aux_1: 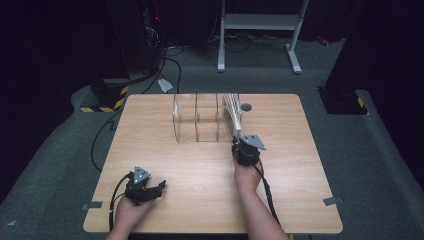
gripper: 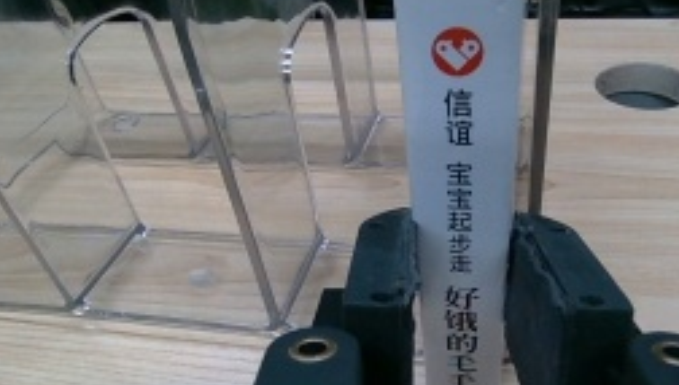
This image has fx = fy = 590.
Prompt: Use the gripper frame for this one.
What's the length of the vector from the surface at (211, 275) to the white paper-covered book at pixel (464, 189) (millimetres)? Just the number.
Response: 161

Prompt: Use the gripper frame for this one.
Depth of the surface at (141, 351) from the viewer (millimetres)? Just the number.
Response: 209

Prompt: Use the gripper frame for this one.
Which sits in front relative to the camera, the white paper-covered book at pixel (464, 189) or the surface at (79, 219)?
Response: white paper-covered book at pixel (464, 189)

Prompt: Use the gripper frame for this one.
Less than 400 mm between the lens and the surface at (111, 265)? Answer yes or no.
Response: yes

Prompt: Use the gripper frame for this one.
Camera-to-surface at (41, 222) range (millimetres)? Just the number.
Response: 205

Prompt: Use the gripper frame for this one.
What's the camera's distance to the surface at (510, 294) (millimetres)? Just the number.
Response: 97

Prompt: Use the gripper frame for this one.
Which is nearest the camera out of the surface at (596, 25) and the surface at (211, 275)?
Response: surface at (211, 275)

